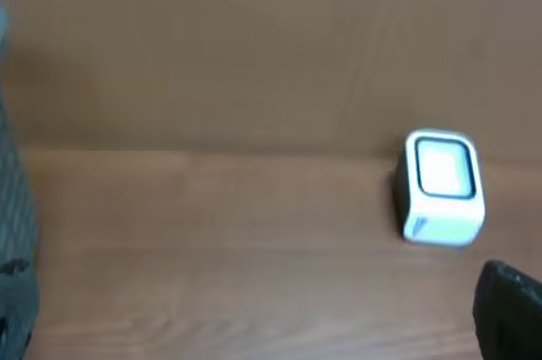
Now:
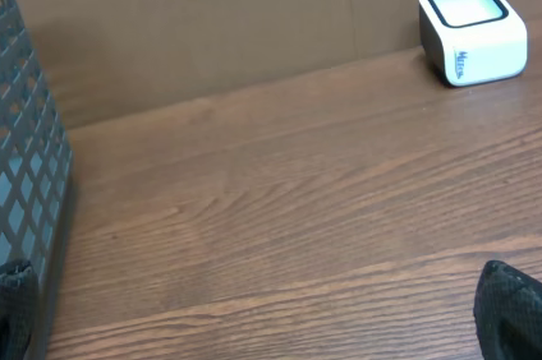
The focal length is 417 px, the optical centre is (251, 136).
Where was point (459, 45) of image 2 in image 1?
[424, 212]
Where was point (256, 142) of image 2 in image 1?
[218, 248]
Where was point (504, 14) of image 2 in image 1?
[471, 193]
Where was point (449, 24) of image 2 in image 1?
[422, 187]
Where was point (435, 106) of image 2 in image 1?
[384, 260]
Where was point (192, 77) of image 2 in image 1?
[171, 129]
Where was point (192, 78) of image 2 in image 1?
[171, 130]
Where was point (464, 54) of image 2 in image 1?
[425, 220]
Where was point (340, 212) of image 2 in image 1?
out of view
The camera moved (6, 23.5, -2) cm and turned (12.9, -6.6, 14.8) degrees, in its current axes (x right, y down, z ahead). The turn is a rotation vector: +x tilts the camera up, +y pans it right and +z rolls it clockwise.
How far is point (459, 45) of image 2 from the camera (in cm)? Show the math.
Same point in image 1: (424, 212)
Lens distortion: small
Corrected for the turn = (424, 212) rotated by (-12.9, 6.6, -14.8) degrees = (524, 261)
Parallax in y = 261 - 45 = 216 px
Pixels from centre = 261 - 136 = 125 px
Depth = (focal length × move down - pixels from centre × move ahead) / parallax = (417 × 23.5 - 125 × (-2)) / 216 = (9799.5 - (-250)) / 216 = 10049.5 / 216 = 46.5 cm
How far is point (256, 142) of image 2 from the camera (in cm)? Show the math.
Same point in image 1: (218, 248)
Lens distortion: small
Corrected for the turn = (218, 248) rotated by (-12.9, 6.6, -14.8) degrees = (310, 355)
Parallax in y = 355 - 142 = 213 px
Pixels from centre = 355 - 136 = 219 px
Depth = (focal length × move down - pixels from centre × move ahead) / parallax = (417 × 23.5 - 219 × (-2)) / 213 = (9799.5 - (-438)) / 213 = 10237.5 / 213 = 48.1 cm
